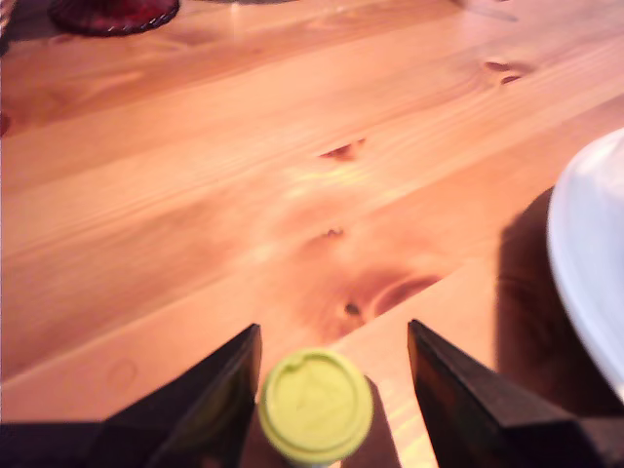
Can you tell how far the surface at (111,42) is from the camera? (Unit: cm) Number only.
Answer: 30.1
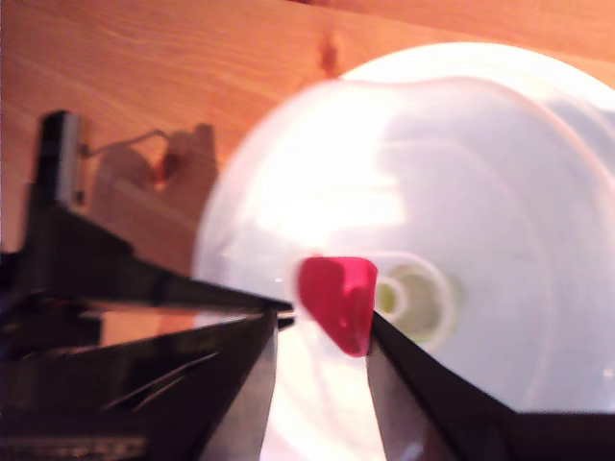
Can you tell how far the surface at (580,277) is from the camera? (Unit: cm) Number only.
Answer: 16.0
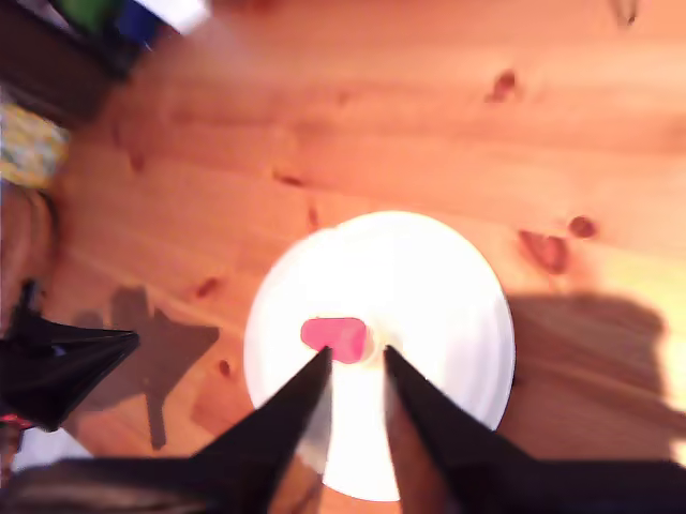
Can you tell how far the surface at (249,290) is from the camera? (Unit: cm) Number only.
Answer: 45.0
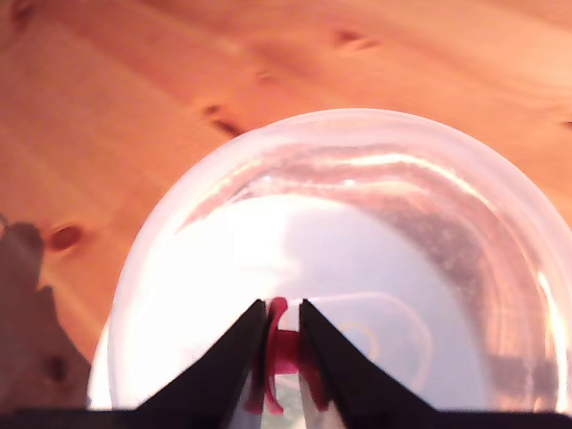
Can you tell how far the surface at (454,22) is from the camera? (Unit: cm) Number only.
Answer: 27.4
